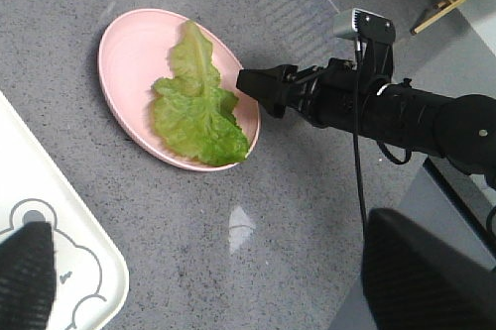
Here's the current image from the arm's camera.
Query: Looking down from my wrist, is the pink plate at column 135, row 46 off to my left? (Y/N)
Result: Y.
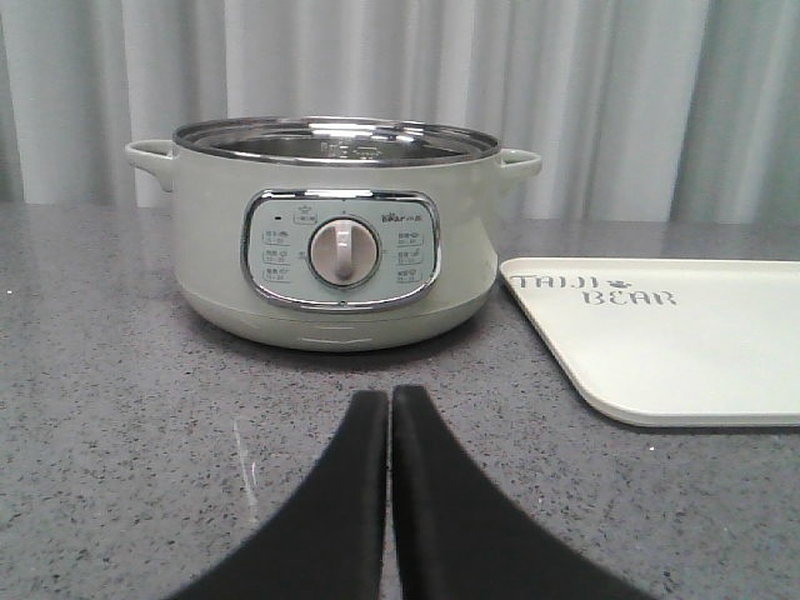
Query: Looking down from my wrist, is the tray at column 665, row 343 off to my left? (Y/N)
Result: N.
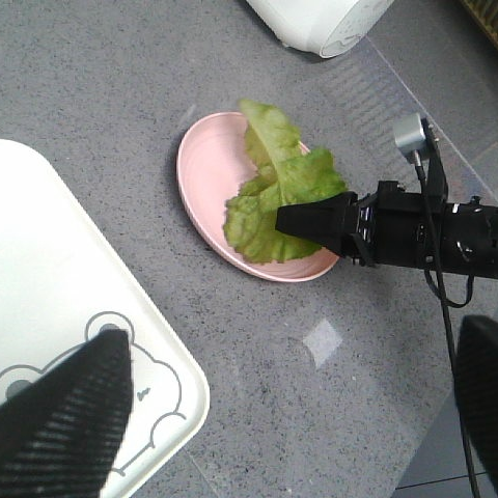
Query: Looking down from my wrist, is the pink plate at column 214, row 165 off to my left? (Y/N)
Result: Y.
